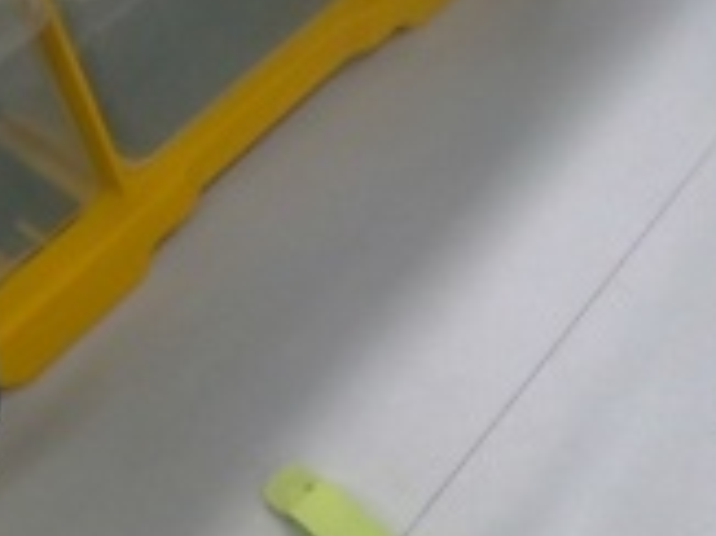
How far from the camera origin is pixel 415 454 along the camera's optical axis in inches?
9.77

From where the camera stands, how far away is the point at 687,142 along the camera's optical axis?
31.1 cm

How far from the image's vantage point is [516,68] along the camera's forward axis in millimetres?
342

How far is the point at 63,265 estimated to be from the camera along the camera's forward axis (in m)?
0.271

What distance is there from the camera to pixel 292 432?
0.840 feet

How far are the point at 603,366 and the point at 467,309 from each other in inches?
1.63

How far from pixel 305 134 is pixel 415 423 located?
120mm

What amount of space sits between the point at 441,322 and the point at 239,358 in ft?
0.193

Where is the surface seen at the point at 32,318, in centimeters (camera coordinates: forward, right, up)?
(26.3, -9.1, -1.4)

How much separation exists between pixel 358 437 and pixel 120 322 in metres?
0.084

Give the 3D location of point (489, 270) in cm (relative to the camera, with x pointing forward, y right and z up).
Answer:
(28.5, 3.8, -0.1)

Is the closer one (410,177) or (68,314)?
(68,314)

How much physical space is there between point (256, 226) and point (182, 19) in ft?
0.219

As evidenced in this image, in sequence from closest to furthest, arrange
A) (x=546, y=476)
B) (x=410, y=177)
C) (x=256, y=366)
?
(x=546, y=476)
(x=256, y=366)
(x=410, y=177)

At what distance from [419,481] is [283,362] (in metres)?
0.054

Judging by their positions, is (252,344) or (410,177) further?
(410,177)

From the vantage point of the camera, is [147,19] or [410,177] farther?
[410,177]

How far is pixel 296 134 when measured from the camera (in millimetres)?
330

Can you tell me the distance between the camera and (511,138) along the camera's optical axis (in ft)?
1.049

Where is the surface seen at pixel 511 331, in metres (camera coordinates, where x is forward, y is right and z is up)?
(0.271, 0.043, -0.018)

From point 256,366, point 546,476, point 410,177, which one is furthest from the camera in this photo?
point 410,177

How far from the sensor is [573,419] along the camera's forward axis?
0.825 ft

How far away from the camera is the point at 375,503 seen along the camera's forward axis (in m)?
0.241
